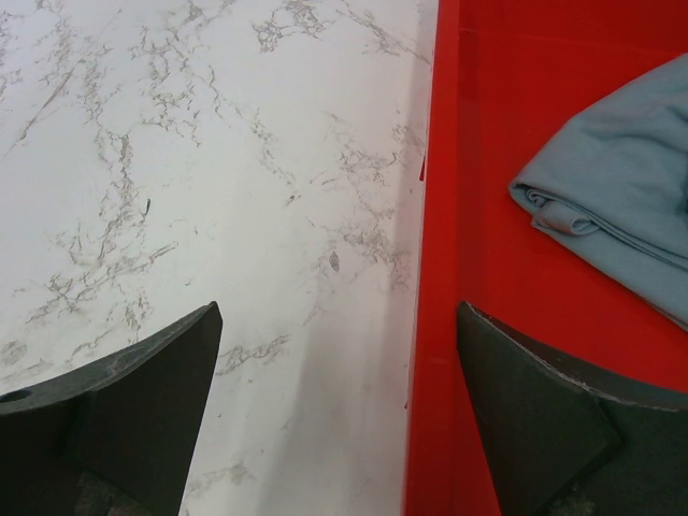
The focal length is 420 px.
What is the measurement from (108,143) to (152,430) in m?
0.266

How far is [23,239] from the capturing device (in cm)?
25.2

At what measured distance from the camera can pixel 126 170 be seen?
28.4cm

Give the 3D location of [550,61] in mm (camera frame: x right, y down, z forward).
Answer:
(180, -170, 358)

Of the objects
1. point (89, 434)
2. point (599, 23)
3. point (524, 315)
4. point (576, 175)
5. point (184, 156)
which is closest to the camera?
point (89, 434)

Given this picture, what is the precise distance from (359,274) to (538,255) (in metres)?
0.109

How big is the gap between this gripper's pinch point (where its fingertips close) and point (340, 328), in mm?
79

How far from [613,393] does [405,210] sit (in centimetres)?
20.7

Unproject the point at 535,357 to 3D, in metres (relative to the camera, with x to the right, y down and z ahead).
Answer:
(0.044, 0.022, 0.094)

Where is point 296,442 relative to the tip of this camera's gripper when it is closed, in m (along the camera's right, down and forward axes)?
(-0.019, 0.064, 0.046)

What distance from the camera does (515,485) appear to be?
10.1cm

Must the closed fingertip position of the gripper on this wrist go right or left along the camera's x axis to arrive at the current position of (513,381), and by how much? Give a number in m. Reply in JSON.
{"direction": "right", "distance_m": 0.043}

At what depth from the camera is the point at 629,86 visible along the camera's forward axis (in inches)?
12.21

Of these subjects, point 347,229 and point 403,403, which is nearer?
point 403,403

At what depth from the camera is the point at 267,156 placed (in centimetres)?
29.4

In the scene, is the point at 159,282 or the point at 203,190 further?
the point at 203,190

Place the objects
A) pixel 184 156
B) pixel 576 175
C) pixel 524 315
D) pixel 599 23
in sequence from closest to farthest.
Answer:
pixel 524 315
pixel 576 175
pixel 184 156
pixel 599 23

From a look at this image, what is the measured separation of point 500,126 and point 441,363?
238 mm

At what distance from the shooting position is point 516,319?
0.229 m

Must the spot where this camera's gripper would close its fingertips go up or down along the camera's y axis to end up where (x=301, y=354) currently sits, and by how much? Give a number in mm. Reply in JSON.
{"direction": "down", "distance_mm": 28}

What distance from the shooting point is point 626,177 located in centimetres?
25.3

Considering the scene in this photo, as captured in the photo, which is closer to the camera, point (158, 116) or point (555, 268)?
point (555, 268)

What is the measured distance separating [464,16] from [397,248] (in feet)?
0.836

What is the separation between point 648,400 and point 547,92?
0.331 metres

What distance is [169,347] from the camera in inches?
4.19

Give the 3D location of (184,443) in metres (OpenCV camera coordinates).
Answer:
(-0.044, 0.051, 0.115)

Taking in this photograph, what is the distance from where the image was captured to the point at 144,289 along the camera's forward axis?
0.236 metres
